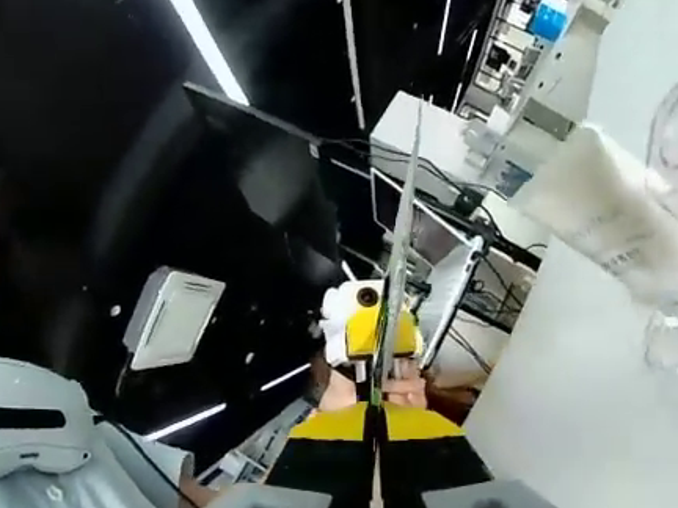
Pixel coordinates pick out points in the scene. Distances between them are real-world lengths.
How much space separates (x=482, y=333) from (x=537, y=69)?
2462mm

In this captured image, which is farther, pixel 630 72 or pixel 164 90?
pixel 164 90

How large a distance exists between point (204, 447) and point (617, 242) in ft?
17.393

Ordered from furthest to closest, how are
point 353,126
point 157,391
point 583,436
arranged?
1. point 353,126
2. point 157,391
3. point 583,436

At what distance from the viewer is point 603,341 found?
0.237 meters

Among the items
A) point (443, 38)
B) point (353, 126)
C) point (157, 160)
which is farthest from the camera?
point (443, 38)

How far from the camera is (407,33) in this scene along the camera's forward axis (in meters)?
3.700

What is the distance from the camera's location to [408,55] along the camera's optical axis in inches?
161.40

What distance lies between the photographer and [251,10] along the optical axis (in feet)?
6.321

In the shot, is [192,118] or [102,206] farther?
[192,118]

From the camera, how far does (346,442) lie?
80mm

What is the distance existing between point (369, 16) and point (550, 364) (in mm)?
3805

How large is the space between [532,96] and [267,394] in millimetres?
5486

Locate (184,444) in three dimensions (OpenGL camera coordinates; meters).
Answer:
(-2.143, -2.502, -3.537)

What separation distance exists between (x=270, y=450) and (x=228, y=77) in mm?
5298

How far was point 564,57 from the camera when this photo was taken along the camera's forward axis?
69.80 inches

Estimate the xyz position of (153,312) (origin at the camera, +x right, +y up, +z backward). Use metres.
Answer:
(-1.436, -0.439, -2.223)

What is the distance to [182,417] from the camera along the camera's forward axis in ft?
11.109

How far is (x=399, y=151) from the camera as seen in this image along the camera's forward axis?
415.4 cm

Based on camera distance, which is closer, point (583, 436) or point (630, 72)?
point (583, 436)

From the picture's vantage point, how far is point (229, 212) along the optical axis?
2.882 meters

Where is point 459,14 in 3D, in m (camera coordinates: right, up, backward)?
(1.896, 4.104, -4.263)

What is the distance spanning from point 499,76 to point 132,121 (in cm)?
546.1
